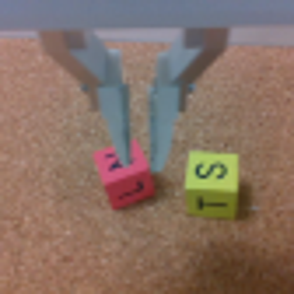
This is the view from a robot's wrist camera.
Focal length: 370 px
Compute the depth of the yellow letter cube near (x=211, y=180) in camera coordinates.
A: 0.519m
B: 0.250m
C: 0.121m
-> B
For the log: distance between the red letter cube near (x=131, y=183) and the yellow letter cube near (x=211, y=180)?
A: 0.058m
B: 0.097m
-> A
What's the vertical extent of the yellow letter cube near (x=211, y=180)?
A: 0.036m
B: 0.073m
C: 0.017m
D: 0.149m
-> A
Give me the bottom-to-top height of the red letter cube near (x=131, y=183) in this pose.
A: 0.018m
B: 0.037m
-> B
